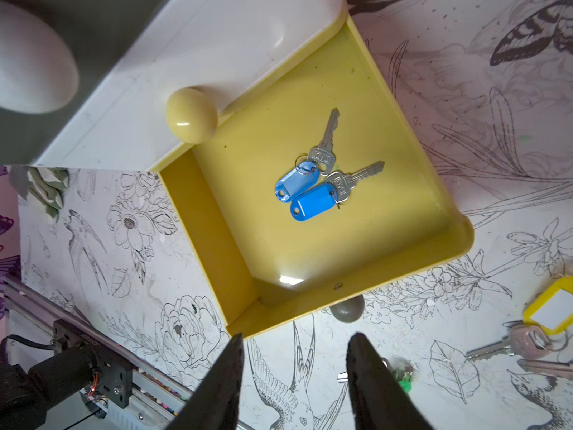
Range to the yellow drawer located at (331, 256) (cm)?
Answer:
around 22.6 cm
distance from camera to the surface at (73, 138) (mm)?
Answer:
around 140 mm
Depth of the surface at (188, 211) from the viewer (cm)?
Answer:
around 23.3 cm
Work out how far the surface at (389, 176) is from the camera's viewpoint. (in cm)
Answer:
around 19.6 cm
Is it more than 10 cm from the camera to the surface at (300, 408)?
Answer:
yep
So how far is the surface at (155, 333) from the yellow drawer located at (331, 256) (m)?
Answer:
around 0.285 m
